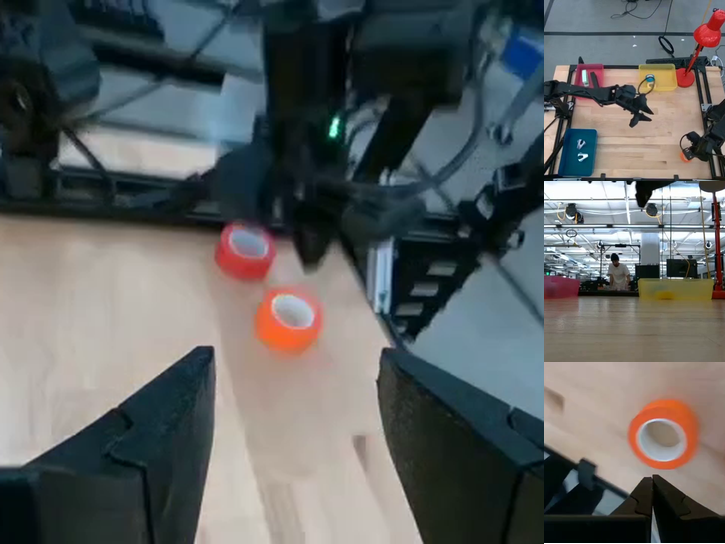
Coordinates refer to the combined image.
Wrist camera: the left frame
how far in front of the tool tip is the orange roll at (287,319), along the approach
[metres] Around 0.324 metres forward.
